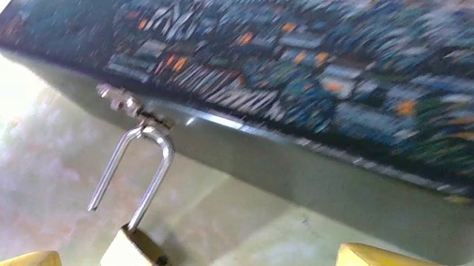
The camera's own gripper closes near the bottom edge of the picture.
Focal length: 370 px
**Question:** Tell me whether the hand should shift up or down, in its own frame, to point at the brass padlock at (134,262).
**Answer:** Down

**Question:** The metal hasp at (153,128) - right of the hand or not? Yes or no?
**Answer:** No

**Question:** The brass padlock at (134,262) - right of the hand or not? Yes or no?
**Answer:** No

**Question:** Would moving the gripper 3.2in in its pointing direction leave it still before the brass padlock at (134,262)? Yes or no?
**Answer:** No

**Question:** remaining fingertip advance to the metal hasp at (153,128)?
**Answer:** 6.6cm

